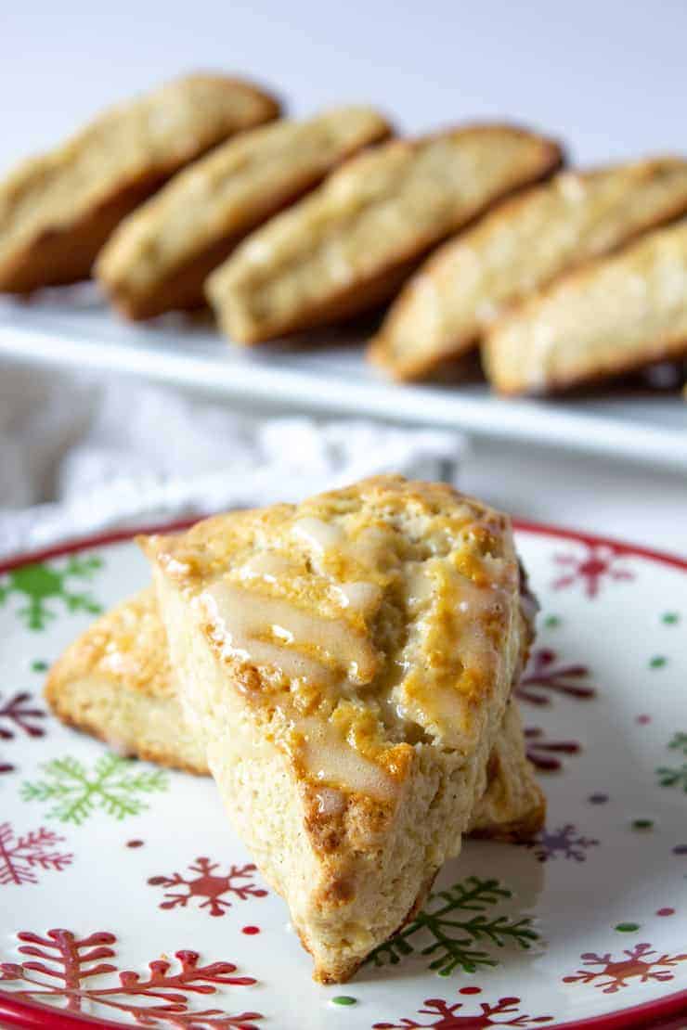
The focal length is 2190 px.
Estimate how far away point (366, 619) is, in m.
0.409
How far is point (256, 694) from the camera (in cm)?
39.9
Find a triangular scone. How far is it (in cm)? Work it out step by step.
Pixel: (345, 691)
Edges: (345, 489), (349, 975)
Apparent span = √((349 − 345)² + (975 − 489)²) = 486 px
True span ≈ 9.0 cm
Distance from the camera = focal length × true span ÷ apparent span = 2190 × 9.0 ÷ 486 = 40.6 cm
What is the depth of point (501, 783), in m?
0.429
